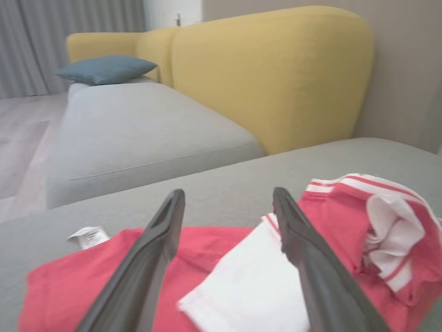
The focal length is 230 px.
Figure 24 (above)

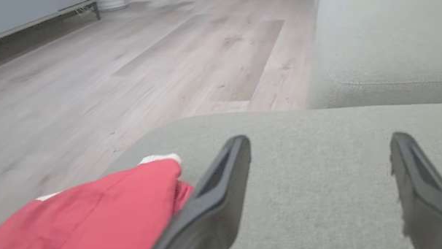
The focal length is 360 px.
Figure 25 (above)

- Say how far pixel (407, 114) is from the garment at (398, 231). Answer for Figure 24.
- It comes to 62.5 centimeters.
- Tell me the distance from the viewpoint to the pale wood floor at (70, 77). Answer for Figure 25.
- The camera is 190.4 centimeters from the pale wood floor at (70, 77).
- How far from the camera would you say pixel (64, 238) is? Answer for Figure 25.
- Looks like 28.3 centimeters.
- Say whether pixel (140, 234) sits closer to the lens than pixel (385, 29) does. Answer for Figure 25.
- yes
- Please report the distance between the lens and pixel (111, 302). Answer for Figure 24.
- I'd say 5.5 centimeters.
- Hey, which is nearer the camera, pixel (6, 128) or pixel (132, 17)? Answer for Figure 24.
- Pixel (6, 128), I think.
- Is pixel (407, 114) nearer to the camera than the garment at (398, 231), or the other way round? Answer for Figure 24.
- That would be the garment at (398, 231).
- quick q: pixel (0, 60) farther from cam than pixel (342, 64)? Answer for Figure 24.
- yes
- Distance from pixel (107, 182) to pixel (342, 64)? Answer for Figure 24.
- ~65.1 centimeters
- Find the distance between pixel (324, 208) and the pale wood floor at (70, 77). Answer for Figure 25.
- My estimate is 181.4 centimeters.
